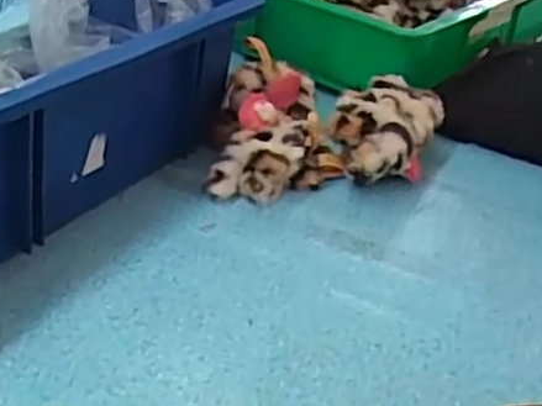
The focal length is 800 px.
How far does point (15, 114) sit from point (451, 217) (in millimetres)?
305

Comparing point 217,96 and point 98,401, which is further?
point 217,96

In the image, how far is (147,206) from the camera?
536 millimetres

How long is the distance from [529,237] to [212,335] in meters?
0.240

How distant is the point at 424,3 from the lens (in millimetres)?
814

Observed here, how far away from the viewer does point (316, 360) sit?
1.400 feet

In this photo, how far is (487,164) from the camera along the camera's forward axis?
0.640m

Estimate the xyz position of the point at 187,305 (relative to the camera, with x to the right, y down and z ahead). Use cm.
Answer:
(-4.7, 5.6, 45.3)

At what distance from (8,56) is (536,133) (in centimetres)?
39.9

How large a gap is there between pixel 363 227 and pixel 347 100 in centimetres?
11.3

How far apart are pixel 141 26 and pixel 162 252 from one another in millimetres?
193

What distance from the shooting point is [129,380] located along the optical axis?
402 mm

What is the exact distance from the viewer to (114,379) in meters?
0.402

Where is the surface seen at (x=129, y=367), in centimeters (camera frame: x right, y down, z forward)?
(-7.1, 8.1, 41.0)

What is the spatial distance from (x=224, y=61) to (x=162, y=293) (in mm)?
187

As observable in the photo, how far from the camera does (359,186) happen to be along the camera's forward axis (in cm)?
57.6

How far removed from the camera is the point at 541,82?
630 mm

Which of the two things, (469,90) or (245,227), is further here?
(469,90)

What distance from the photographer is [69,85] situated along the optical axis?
1.412 ft

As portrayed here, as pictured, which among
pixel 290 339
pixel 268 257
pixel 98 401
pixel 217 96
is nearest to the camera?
pixel 98 401

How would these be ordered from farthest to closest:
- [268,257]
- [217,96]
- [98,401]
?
1. [217,96]
2. [268,257]
3. [98,401]

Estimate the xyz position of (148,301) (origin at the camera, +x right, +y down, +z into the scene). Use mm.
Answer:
(-67, 54, 450)

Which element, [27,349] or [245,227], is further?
[245,227]
